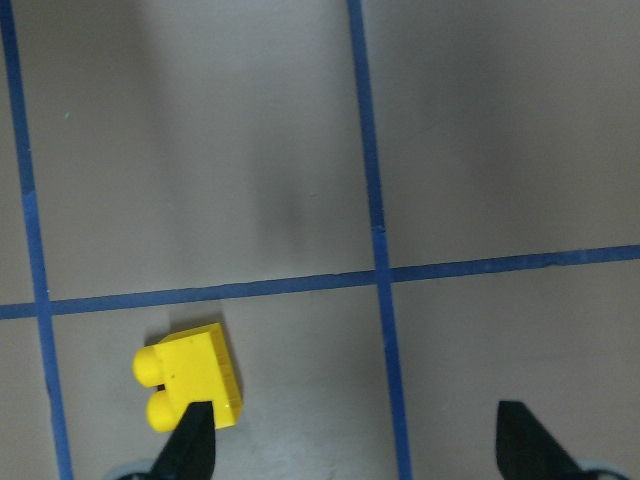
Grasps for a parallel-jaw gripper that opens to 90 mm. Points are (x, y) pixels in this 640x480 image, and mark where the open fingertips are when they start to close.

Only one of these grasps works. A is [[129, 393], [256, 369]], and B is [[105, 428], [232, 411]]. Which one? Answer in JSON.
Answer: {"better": "A", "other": "finger_hits_object"}

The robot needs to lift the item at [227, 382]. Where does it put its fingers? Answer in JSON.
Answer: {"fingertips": [[134, 391], [248, 361]]}

